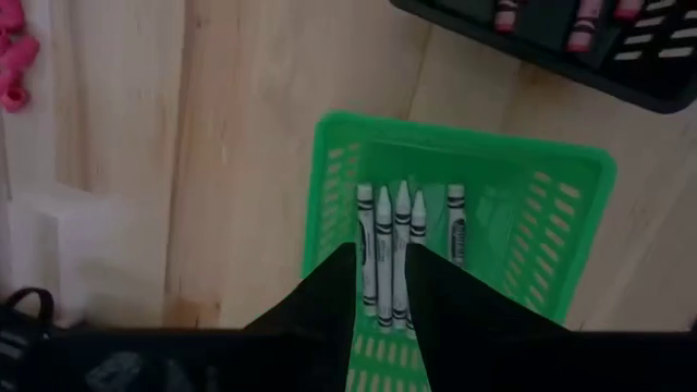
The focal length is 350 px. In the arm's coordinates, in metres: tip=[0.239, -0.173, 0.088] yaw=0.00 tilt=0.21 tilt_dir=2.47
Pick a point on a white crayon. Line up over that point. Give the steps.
White crayon: at (366, 212)
Where the gripper would land: (397, 198)
Error right in the picture ~ -0.017 m
Error up in the picture ~ -0.008 m
Picture right, in the arm's axes = (cos(yaw), sin(yaw)) = (cos(0.00), sin(0.00)) = (1.000, 0.000)
Picture up, in the arm's axes = (-sin(yaw), cos(yaw)) = (0.000, 1.000)
Move = error right * picture right + error up * picture up = -0.017 * (1.000, 0.000) + (-0.008) * (0.000, 1.000) = (-0.017, -0.008) m
Goal = tip + move = (0.239, -0.173) + (-0.017, -0.008) = (0.222, -0.181) m
Length of the move = sqrt((-0.017)**2 + (-0.008)**2) = 0.019 m
Lined up already (within 0.02 m)? 0.019 < 0.02, so yes
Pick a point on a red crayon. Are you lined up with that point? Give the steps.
Red crayon: at (584, 38)
Where the gripper would land: (397, 198)
Error right in the picture ~ 0.084 m
Error up in the picture ~ 0.079 m
Picture right, in the arm's axes = (cos(yaw), sin(yaw)) = (cos(0.00), sin(0.00)) = (1.000, 0.000)
Picture up, in the arm's axes = (-sin(yaw), cos(yaw)) = (0.000, 1.000)
Move = error right * picture right + error up * picture up = 0.084 * (1.000, 0.000) + 0.079 * (0.000, 1.000) = (0.084, 0.079) m
Goal = tip + move = (0.239, -0.173) + (0.084, 0.079) = (0.323, -0.094) m
Length of the move = sqrt(0.084**2 + 0.079**2) = 0.115 m
Lined up (within 0.02 m)? 0.115 >= 0.02, so no
